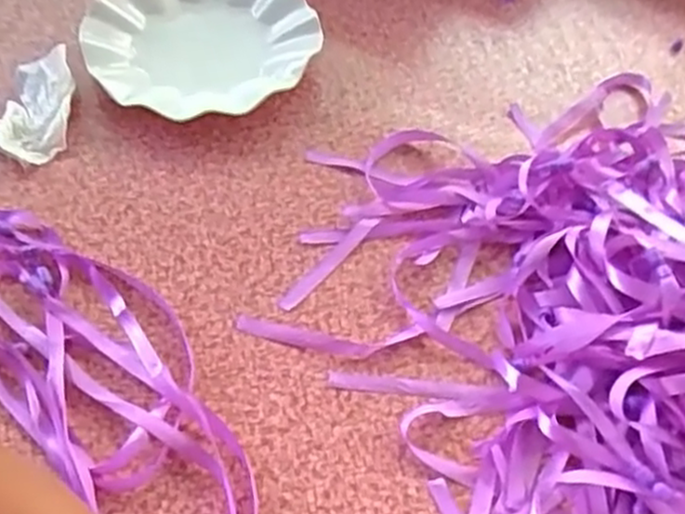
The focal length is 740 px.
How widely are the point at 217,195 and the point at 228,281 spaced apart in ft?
0.241

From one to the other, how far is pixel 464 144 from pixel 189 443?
29.5 cm

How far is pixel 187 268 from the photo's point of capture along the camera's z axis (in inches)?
19.42

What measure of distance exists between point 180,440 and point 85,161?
0.776ft

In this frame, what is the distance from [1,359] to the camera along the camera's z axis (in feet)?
1.459

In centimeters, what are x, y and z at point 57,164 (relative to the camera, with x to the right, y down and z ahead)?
(-21.1, -6.8, 53.9)

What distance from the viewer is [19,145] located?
0.542m

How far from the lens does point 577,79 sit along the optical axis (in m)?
0.598

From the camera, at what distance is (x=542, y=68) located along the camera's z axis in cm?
60.2

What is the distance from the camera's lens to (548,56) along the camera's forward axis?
0.612 meters

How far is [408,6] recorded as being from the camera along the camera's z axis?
64.5 centimetres

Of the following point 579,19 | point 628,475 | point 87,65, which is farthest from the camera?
point 579,19

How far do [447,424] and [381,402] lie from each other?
0.041 metres

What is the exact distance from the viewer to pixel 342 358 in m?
0.459

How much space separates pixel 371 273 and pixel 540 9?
311 millimetres

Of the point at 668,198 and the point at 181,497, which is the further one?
the point at 668,198

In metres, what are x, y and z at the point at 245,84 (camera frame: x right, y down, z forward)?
(-0.076, -0.135, 0.572)

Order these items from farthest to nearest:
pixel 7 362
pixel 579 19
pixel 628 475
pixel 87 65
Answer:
pixel 579 19 > pixel 87 65 > pixel 7 362 > pixel 628 475

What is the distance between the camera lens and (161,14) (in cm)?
63.1

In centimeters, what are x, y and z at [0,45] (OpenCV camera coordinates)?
(-28.8, -17.8, 61.0)

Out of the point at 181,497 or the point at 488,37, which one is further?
the point at 488,37

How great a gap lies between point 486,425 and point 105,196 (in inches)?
12.06

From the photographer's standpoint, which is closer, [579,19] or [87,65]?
[87,65]
